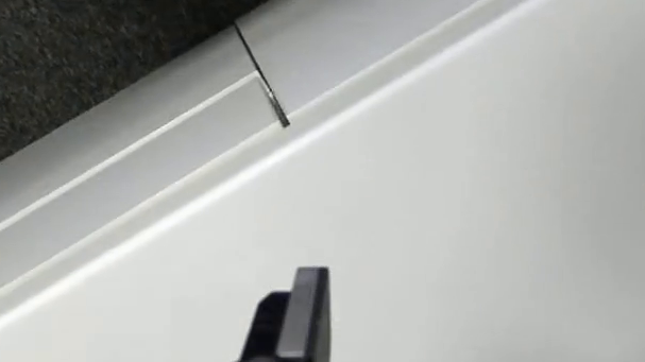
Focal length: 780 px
Any idea how far the spot at pixel (476, 1) is from the spot at pixel (300, 115)?
1: 0.447 metres 2: 0.093 metres 3: 0.204 metres
=> 2
how far between the spot at pixel (54, 282) and the spot at pixel (546, 345)
1: 0.751 metres 2: 0.400 metres 3: 0.213 metres 4: 1.411 metres
=> 3
distance from camera to the spot at pixel (546, 345)?
1: 0.242 metres 2: 0.497 metres 3: 0.711 metres 4: 0.347 metres
=> 4
Depth estimate for the spot at pixel (565, 78), please.
1: 0.679 metres 2: 0.322 metres 3: 1.432 metres 4: 0.153 metres
=> 2
please estimate depth for the spot at pixel (54, 282)
1: 0.667 metres 2: 0.320 metres 3: 1.392 metres
=> 2
